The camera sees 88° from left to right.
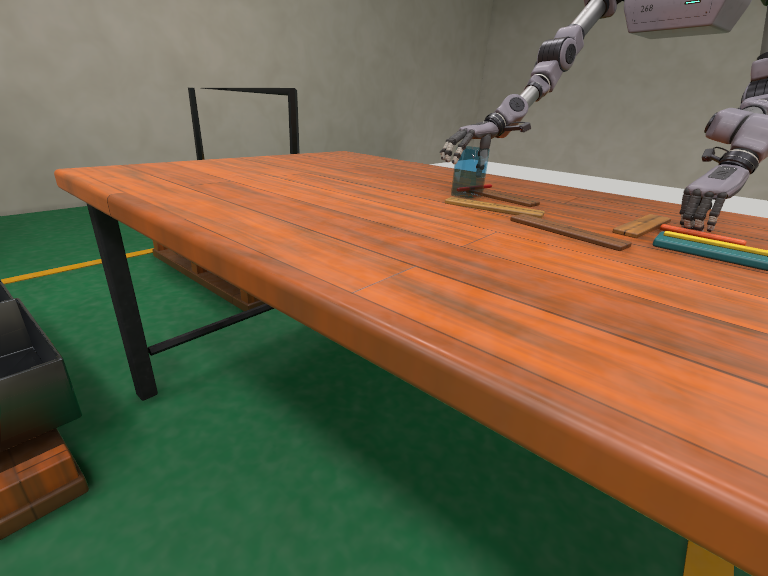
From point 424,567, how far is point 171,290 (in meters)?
2.03

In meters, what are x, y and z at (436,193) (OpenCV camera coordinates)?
(0.150, -0.270, 1.138)

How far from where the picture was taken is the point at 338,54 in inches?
221.40

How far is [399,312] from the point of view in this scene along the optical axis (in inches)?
18.61

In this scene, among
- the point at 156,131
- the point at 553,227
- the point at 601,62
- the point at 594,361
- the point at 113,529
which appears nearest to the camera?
the point at 594,361

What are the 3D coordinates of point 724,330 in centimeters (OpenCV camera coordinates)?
(40.6, 5.1, 47.5)

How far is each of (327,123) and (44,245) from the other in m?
3.98

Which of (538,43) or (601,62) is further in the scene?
(538,43)

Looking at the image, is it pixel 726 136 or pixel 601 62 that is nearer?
pixel 726 136

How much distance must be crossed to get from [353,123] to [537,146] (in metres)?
4.25

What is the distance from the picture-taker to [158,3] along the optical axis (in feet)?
12.67

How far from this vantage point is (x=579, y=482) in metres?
1.27

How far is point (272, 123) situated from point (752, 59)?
7.15 metres

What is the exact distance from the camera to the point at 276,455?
4.283 ft

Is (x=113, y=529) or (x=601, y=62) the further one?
(x=601, y=62)

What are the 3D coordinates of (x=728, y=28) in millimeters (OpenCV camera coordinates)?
(1011, -762, 1168)

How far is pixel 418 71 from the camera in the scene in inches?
275.93

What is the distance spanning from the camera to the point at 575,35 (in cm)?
121.5

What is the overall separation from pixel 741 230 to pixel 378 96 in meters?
6.35

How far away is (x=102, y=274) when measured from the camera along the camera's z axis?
2.50 m

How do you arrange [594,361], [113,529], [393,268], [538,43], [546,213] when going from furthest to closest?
[538,43] > [113,529] > [546,213] > [393,268] > [594,361]

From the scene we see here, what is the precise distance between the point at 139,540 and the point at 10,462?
49.1cm

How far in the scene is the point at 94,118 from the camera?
12.334 feet
